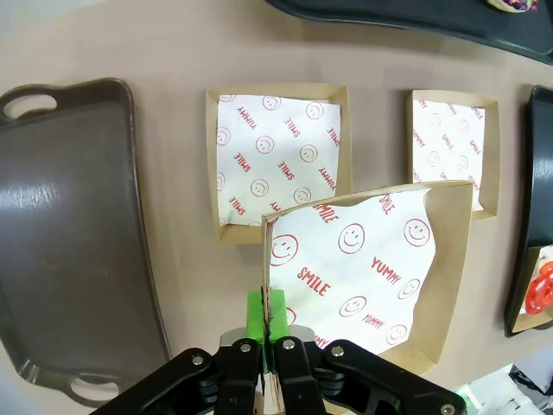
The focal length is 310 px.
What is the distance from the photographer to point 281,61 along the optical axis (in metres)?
0.287

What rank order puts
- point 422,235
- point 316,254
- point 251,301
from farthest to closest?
point 422,235 > point 316,254 > point 251,301

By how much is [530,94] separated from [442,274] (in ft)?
1.166

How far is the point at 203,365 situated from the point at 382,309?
13.3 centimetres

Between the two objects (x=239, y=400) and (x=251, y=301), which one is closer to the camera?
(x=239, y=400)

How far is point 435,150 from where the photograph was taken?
319 mm

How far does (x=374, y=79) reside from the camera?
299 millimetres

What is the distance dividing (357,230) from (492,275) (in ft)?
1.148

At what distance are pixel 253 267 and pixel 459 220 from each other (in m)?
0.217

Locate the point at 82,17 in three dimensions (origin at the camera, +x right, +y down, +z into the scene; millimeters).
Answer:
(-216, -216, 252)

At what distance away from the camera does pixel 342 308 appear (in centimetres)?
17.3

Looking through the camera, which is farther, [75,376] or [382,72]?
[75,376]

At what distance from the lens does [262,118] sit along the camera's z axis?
294mm

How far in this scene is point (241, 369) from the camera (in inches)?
3.43

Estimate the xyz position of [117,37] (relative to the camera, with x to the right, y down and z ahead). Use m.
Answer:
(-0.167, -0.183, 0.263)

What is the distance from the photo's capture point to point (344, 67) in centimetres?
29.3

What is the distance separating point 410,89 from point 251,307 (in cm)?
29.3

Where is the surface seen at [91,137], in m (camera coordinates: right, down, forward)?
(-0.192, -0.078, 0.280)

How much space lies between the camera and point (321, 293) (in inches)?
6.50

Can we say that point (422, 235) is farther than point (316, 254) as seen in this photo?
Yes

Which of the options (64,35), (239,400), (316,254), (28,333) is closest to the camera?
(239,400)

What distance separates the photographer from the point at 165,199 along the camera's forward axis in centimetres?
30.6

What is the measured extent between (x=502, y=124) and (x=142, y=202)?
17.65 inches
